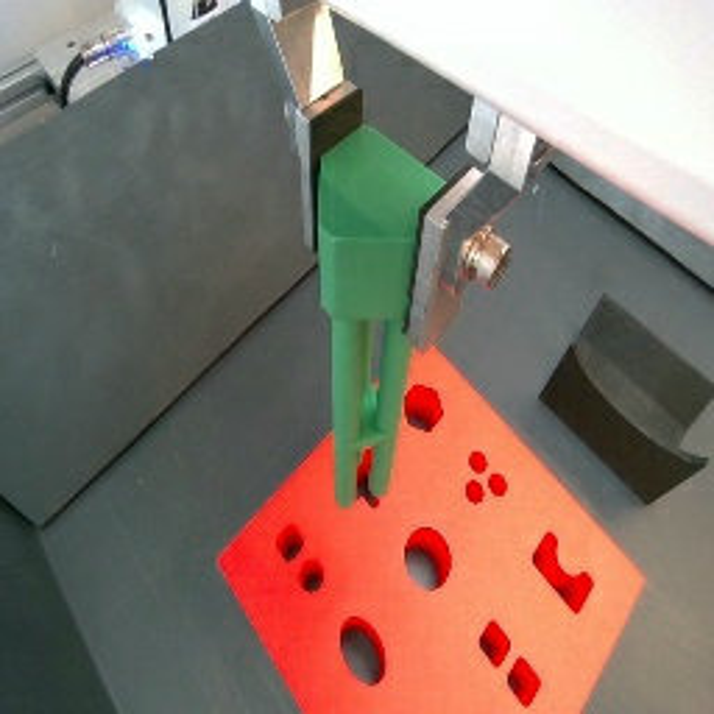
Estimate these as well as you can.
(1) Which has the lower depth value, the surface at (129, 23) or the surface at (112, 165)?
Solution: The surface at (112, 165).
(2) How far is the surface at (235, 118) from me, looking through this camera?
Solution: Approx. 42.7 centimetres.
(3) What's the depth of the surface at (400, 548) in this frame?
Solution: Approx. 32.9 centimetres.
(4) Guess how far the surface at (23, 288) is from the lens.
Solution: Approx. 34.2 centimetres.
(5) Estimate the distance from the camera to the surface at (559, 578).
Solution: Approx. 33.7 centimetres.
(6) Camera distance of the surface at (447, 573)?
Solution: Approx. 33.4 centimetres.
